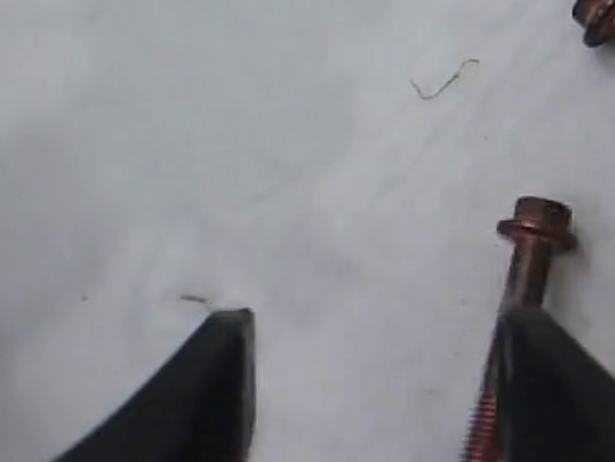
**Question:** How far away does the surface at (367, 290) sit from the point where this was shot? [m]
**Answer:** Roughly 0.233 meters.

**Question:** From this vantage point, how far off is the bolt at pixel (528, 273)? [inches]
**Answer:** I'd estimate 8.0 inches.

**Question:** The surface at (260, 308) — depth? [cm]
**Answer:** The camera is 25.0 centimeters from the surface at (260, 308).

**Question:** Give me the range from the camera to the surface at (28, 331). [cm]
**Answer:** 29.6 centimeters.

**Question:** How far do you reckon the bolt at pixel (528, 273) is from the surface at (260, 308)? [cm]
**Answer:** It's about 8.5 centimeters.

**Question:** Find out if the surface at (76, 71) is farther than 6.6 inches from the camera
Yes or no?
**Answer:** Yes.

